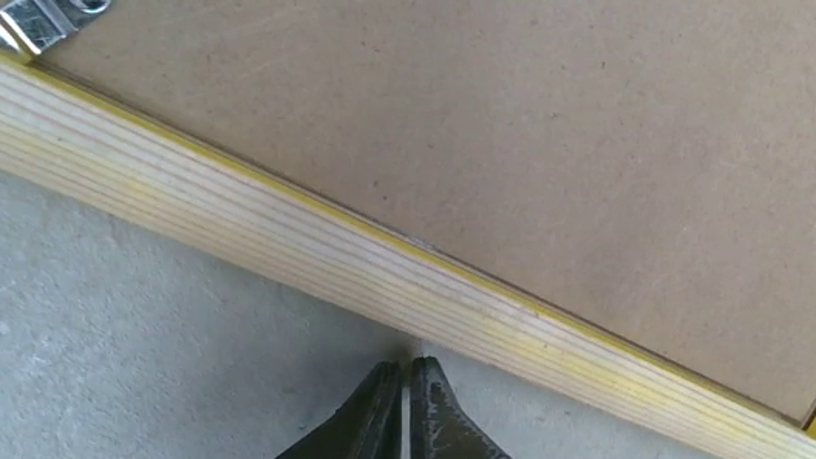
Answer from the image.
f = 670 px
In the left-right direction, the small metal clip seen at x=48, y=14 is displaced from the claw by 2.2 inches left.
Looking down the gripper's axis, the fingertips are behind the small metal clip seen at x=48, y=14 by 0.7 inches.
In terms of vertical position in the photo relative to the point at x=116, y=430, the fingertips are further up.
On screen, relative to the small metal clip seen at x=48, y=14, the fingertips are lower.
